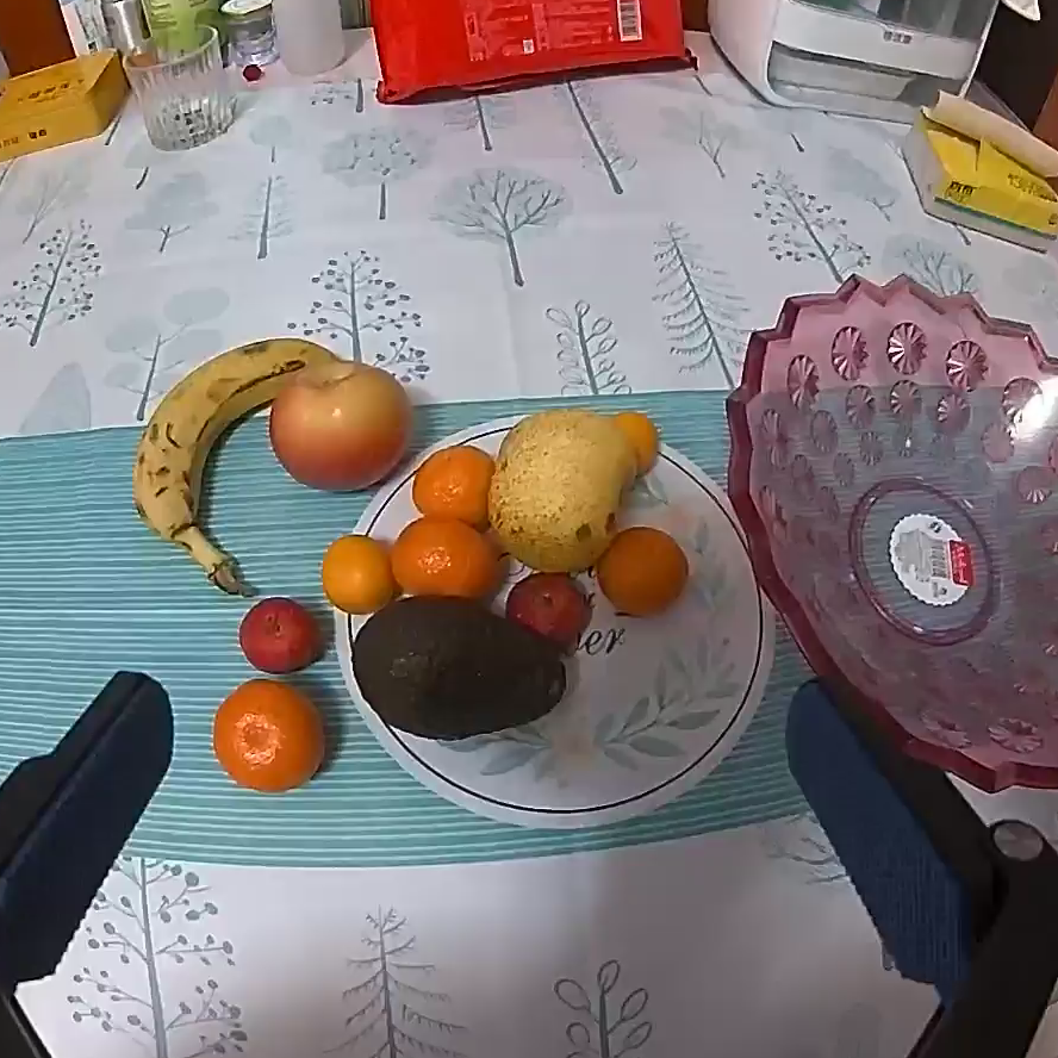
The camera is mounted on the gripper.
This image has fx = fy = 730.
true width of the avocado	5.4 centimeters
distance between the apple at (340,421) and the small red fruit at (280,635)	9.6 centimeters
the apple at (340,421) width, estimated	6.4 centimeters
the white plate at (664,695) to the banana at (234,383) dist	26.0 centimeters
